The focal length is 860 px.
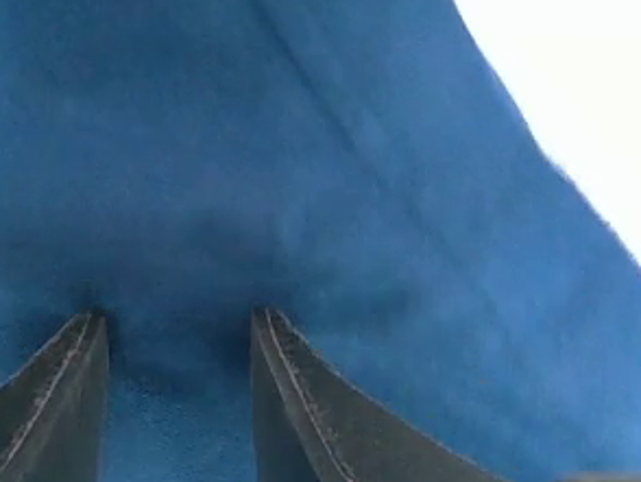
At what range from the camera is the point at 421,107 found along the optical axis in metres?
0.142

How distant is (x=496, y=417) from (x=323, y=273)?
0.173 ft

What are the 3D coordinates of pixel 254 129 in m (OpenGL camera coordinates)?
(-0.010, 0.017, -0.130)

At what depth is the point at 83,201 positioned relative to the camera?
128mm

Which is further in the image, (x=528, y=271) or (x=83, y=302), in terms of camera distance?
(x=528, y=271)

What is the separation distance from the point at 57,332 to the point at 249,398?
42mm

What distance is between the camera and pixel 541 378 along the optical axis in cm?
17.7

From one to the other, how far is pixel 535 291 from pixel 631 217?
2.5 centimetres

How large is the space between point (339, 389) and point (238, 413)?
0.054 m

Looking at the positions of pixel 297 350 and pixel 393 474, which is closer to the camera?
pixel 393 474

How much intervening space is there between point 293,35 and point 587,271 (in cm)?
8.1

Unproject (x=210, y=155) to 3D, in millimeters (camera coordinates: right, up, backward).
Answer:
(-17, 13, -129)

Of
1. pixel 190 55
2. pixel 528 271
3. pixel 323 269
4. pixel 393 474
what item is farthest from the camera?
pixel 528 271

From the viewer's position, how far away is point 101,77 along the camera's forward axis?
4.77 inches

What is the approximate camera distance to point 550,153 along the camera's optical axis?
162mm

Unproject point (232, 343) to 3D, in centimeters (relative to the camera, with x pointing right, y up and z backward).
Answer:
(-1.5, -1.8, -14.8)

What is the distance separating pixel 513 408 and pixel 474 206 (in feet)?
0.149

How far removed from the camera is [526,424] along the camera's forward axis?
178 millimetres

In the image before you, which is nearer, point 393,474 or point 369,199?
point 393,474

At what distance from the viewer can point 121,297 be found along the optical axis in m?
0.138

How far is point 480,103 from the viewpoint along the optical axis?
0.149 m

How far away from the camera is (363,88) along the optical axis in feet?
0.443

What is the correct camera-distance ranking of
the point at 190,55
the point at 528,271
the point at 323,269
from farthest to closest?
the point at 528,271, the point at 323,269, the point at 190,55
